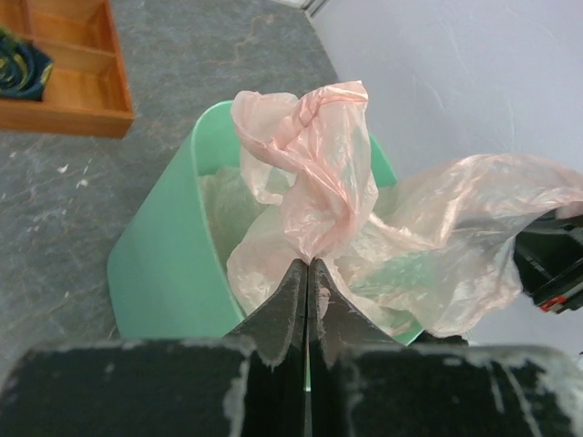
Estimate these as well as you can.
Q1. what is distance of the spot at pixel (332, 203) to the camera
(A) 8.2in (B) 5.1in
A1. B

Q2. In this picture, how far from the camera is the spot at pixel (281, 116)?
(A) 12.3in (B) 8.1in (C) 3.5in (D) 5.3in
A2. D

Q3. Pick the farther one: the spot at pixel (40, 330) or the spot at pixel (171, 266).
(A) the spot at pixel (171, 266) (B) the spot at pixel (40, 330)
A3. B

Q4. Camera distance of the spot at pixel (222, 224)?
(A) 6.5in (B) 11.9in
A4. B

Q5. What's the range from the camera to the spot at pixel (378, 277)?
(A) 21.0in (B) 11.3in
A5. B

Q6. Tell me the distance from the viewpoint to the spot at pixel (393, 264).
(A) 11.2in (B) 18.3in
A6. A

